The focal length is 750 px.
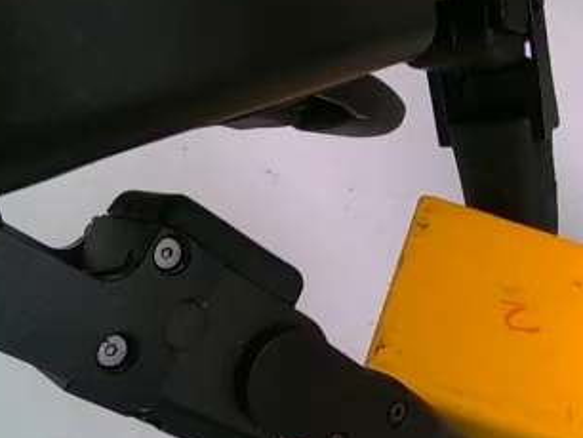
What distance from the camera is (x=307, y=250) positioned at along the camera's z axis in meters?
0.28

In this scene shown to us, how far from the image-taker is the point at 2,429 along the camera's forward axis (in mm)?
212

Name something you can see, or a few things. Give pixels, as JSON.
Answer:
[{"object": "yellow block", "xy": [526, 343]}]

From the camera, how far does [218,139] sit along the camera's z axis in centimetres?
29.8

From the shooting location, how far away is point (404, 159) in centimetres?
33.2
